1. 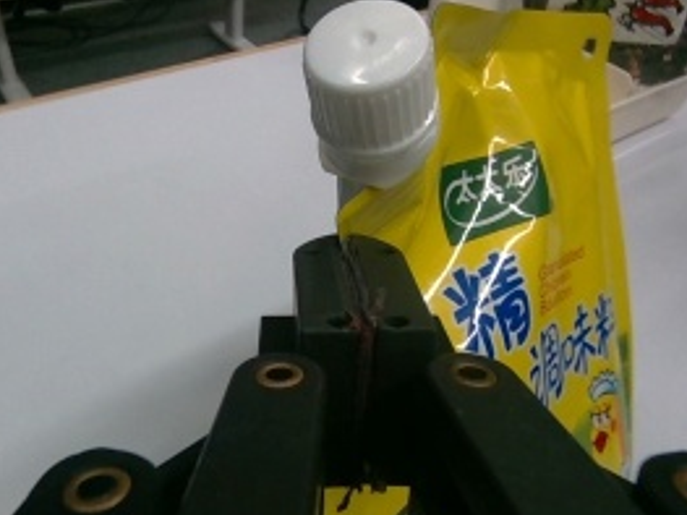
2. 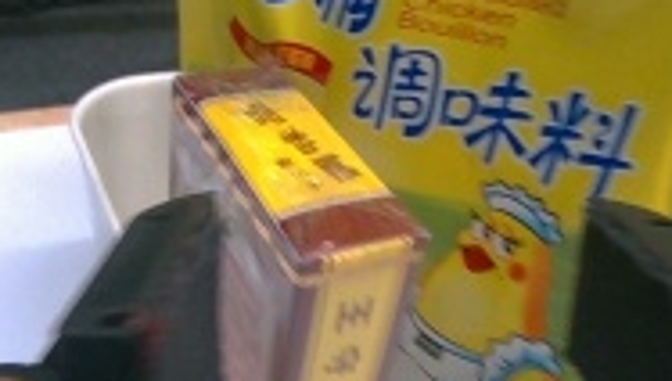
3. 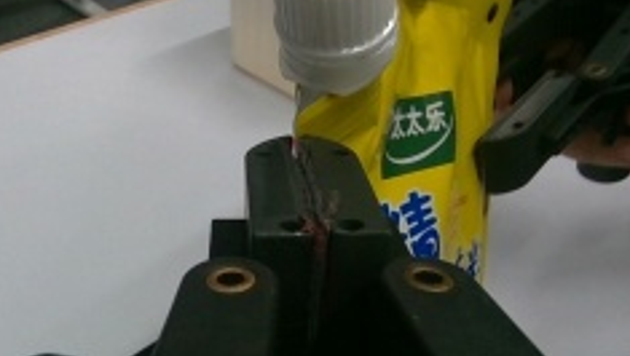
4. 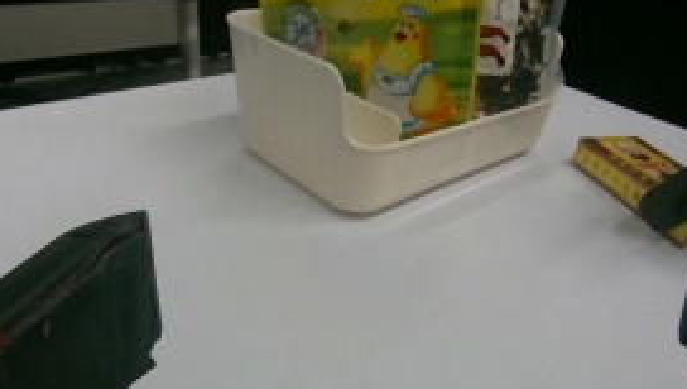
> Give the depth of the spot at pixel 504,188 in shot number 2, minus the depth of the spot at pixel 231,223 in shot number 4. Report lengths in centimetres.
-15.8 cm
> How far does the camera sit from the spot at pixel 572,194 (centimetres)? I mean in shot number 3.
about 42.2 cm
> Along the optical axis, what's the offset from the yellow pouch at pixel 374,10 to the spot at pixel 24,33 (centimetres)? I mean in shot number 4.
about 123.6 cm
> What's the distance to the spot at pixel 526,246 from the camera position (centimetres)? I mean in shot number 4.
about 32.7 cm
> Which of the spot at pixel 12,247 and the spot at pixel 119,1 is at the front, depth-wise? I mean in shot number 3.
the spot at pixel 12,247
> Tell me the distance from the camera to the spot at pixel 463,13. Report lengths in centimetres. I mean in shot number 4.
about 31.7 cm
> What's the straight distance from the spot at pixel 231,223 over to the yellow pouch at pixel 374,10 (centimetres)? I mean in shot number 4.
about 15.2 cm
